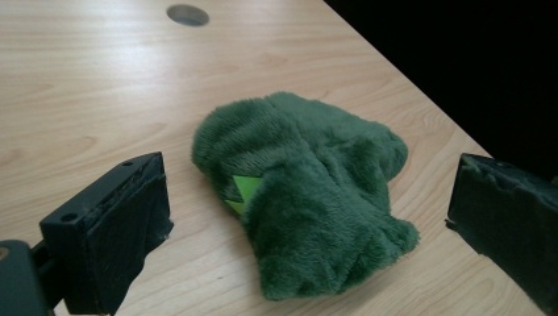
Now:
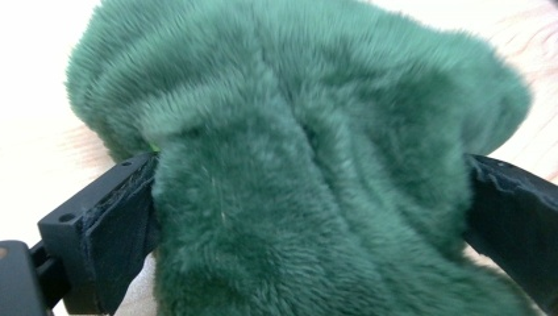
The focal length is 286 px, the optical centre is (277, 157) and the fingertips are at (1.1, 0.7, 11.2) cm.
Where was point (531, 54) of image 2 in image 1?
[416, 126]
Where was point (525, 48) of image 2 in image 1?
[412, 122]
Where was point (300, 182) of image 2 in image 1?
[326, 181]
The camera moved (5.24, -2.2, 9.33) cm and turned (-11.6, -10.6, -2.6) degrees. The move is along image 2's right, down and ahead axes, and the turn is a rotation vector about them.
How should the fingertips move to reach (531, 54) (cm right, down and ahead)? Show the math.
Same point in image 1: (416, 126)
Lens distortion: small
With the camera's turn undone = (416, 126) rotated by (11.6, 10.6, 2.6) degrees = (500, 66)
Shift in x = 500 − 531 = -31 px
Pixels from centre = 500 − 277 = 223 px
Depth = (focal length × move right − pixels from centre × move ahead) ÷ shift = (286 × 5.24 − 223 × 9.33) ÷ (-31) = (1498.64 − 2080.59) ÷ (-31) = -581.95 ÷ (-31) = 18.8 cm
Right of the camera = (x − centre x) × depth ÷ focal length = (531 − 277) × 18.8 ÷ 286 = 16.7 cm
Down from the camera = (y − centre y) × depth ÷ focal length = (54 − 157) × 18.8 ÷ 286 = -6.8 cm
From the fingertips = (right, down, depth) − fingertips = (16.7, -6.8, 18.8) − (1.1, 0.7, 11.2) = (15.6, -7.5, 7.6) cm
Between the fingers? no
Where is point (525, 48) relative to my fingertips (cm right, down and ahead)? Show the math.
Same point in image 1: (412, 122)
Lens distortion: small
With the camera's turn undone = (412, 122) rotated by (11.6, 10.6, 2.6) degrees = (496, 61)
Shift in x = 496 − 525 = -29 px
Pixels from centre = 496 − 277 = 219 px
Depth = (focal length × move right − pixels from centre × move ahead) ÷ shift = (286 × 5.24 − 219 × 9.33) ÷ (-29) = (1498.64 − 2043.27) ÷ (-29) = -544.63 ÷ (-29) = 18.8 cm
Right of the camera ≈ 16.5 cm
Down from the camera ≈ -7.3 cm
From the fingertips = (right, down, depth) − fingertips = (16.5, -7.3, 18.8) − (1.1, 0.7, 11.2) = (15.4, -8.0, 7.6) cm
Between the fingers? no
